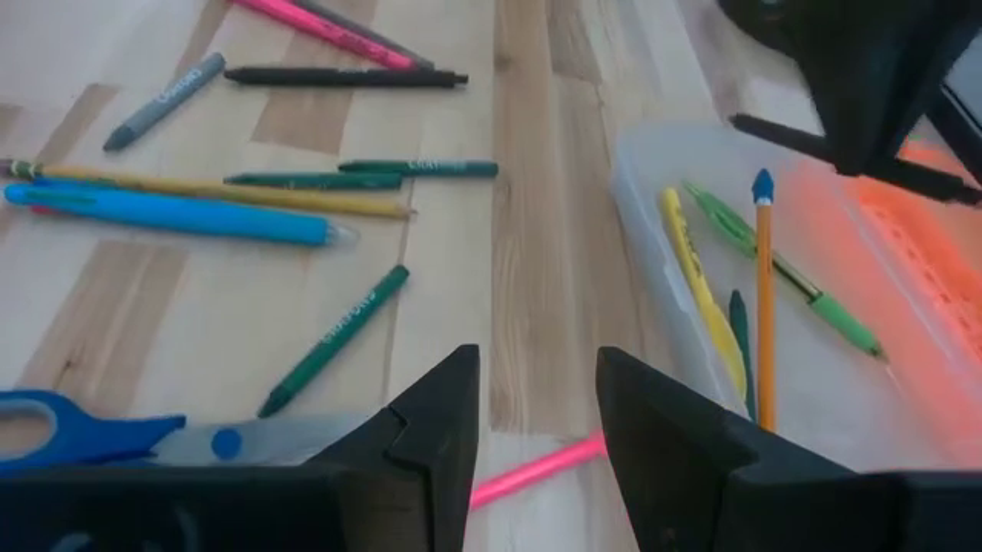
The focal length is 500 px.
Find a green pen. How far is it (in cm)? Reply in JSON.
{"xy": [356, 319], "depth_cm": 21.8}
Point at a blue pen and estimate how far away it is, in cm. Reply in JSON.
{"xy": [209, 216], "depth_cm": 22.5}
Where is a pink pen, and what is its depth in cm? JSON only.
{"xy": [339, 37], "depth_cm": 32.5}
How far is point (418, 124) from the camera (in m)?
0.30
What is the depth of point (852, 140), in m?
0.20
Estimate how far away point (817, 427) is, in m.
0.24
